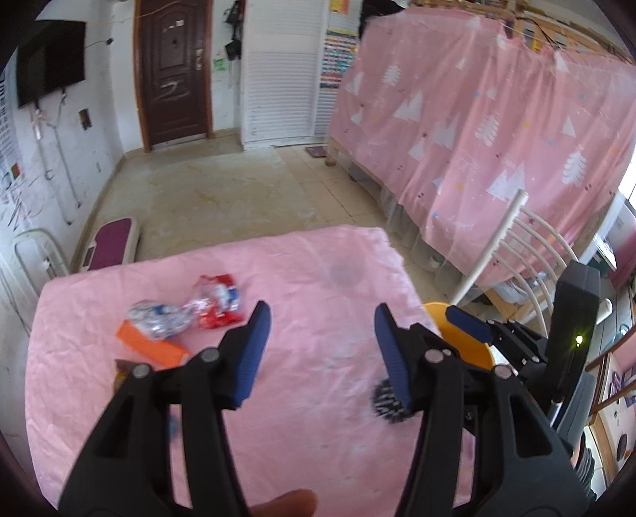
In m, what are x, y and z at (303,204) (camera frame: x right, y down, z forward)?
(-0.127, -0.327, 1.694)

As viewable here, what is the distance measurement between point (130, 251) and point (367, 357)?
1.42 meters

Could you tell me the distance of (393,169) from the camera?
1434 millimetres

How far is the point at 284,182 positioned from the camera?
1.87 m

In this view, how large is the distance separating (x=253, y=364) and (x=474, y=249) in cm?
123.3

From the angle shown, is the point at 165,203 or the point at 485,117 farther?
the point at 165,203

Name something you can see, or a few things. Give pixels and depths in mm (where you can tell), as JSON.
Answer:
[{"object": "red wrapper", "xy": [217, 300], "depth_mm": 230}, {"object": "dark spiky ball", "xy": [388, 402], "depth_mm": 191}, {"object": "pink tablecloth", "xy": [310, 278], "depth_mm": 282}, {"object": "yellow bin", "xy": [469, 342]}]

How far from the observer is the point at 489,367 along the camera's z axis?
335mm

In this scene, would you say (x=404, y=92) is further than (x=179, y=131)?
No

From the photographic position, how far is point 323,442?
16.2 centimetres

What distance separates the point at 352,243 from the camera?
341 mm

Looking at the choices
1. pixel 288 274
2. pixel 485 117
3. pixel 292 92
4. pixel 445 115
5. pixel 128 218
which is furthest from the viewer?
pixel 292 92

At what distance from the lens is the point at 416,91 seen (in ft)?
3.81

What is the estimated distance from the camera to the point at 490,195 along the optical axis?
956mm

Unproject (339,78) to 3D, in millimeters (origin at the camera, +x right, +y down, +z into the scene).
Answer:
(190, -1811, 2111)

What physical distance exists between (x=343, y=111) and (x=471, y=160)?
1120 mm

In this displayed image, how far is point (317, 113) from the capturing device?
90.64 inches

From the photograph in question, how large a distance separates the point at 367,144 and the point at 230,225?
1.08m
